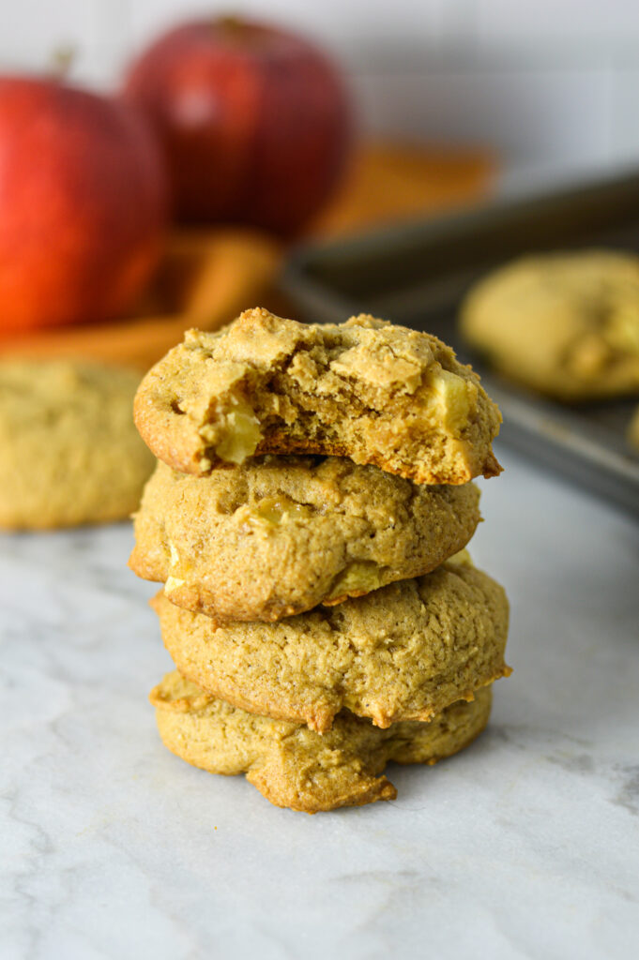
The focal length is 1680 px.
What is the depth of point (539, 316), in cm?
47.9
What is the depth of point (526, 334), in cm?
47.7
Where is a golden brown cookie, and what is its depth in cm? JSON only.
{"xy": [320, 398], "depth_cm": 29.3}
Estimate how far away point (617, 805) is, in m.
0.314
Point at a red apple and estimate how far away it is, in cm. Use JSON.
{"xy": [243, 122], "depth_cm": 55.0}
